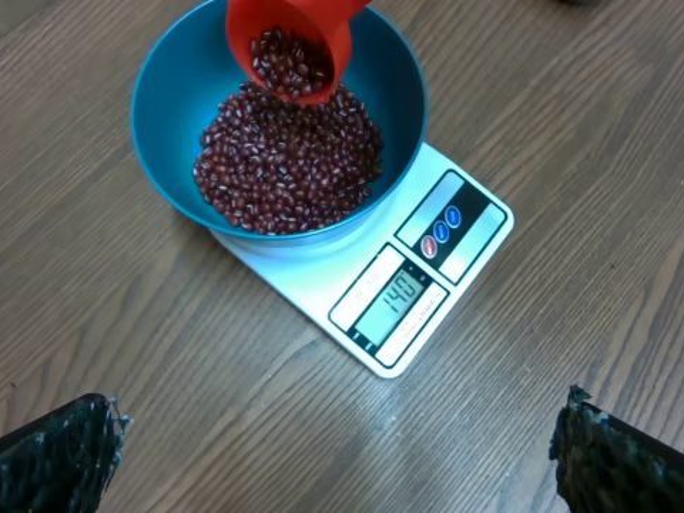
For this image, is the camera closer to the surface at (71, 409) or not, when compared with the surface at (271, 351)? True or false?
true
Distance from the scale at pixel (432, 271) to the surface at (213, 352) in mm? Answer in a sentence.
The scale at pixel (432, 271) lies at a distance from the surface at (213, 352) of about 161 millimetres.
Tell which is farther away: the surface at (386, 133) or the surface at (109, 181). Answer in a sentence.
Between the surface at (386, 133) and the surface at (109, 181), the more distant from the lens is the surface at (109, 181).
Please report the distance between the lens and the scale at pixel (432, 271). (Unit: mm) Answer in a sentence.
The distance from the camera to the scale at pixel (432, 271) is 317 millimetres.
Depth estimate for the surface at (660, 104), please. (Unit: mm) Answer in a sentence.
The photo places the surface at (660, 104) at a depth of 376 millimetres.
Need depth of the surface at (580, 104) from the camera. (Unit: mm) Answer in a sentence.
The surface at (580, 104) lies at roughly 376 millimetres from the camera.
Compute the norm of the vector from the surface at (580, 104) to the surface at (386, 133). (Unit: mm) Answer in a sentence.
The direct distance between the surface at (580, 104) and the surface at (386, 133) works out to 182 millimetres.
what is distance of the surface at (213, 352) to the camera
(Unit: mm) Answer in a sentence.
Relative to the camera, the surface at (213, 352) sits at a depth of 319 millimetres.
